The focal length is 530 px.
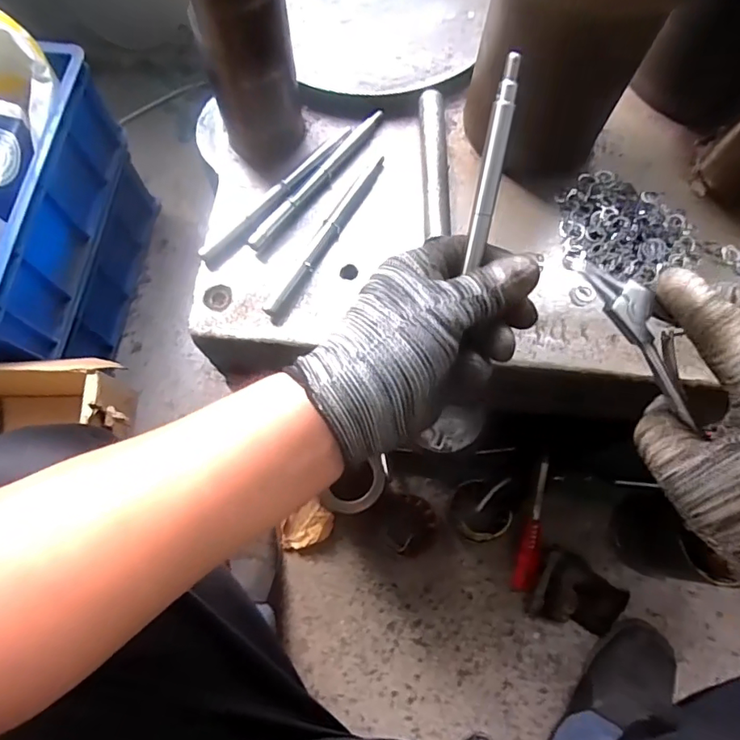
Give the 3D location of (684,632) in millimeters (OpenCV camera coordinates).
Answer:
(455, 380, 762)

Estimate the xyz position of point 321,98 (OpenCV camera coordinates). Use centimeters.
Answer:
(-4.1, -23.3, 45.4)

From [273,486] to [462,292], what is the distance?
13.7 centimetres

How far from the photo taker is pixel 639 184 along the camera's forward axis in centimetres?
43.9

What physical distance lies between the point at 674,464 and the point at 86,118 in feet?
2.595

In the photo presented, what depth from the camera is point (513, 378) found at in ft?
2.380

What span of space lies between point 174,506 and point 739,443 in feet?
0.854

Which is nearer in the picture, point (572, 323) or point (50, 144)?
point (572, 323)

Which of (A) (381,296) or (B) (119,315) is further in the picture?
(B) (119,315)

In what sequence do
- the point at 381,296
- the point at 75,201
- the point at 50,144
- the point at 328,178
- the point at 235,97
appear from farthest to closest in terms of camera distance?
the point at 75,201 > the point at 50,144 > the point at 328,178 > the point at 235,97 > the point at 381,296

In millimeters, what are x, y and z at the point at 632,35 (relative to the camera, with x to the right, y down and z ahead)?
(166, -211, 333)

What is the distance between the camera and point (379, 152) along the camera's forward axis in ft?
1.462

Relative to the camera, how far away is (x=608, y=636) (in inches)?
28.71

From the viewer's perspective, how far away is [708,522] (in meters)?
0.247

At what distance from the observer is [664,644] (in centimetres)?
71.3

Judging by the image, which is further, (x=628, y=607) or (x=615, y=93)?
(x=628, y=607)

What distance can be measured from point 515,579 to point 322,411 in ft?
1.993

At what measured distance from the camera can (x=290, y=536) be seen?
2.490 feet

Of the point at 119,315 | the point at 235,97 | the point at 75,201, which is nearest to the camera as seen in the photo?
the point at 235,97

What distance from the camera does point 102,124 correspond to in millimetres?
745

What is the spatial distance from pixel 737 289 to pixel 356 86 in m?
0.330

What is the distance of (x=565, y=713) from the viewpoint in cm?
67.8
